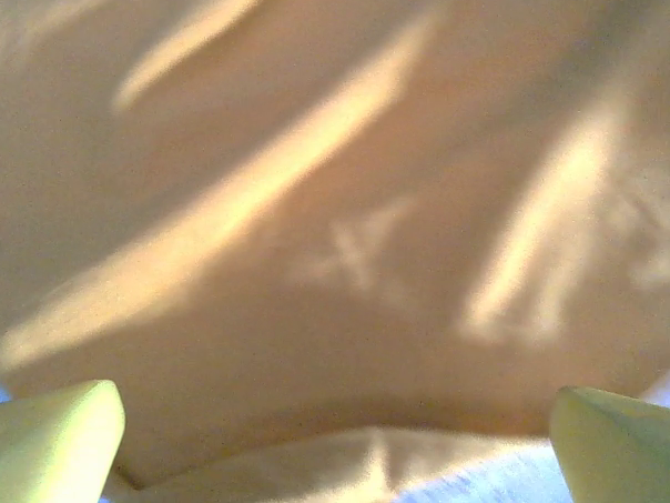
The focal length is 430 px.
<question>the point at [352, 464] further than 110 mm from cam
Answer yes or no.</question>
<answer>Yes.</answer>
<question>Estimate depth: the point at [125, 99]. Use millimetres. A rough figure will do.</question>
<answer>202 mm.</answer>
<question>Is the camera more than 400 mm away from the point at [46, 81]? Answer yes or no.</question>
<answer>No.</answer>
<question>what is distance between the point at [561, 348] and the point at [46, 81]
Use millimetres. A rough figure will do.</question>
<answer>265 mm.</answer>
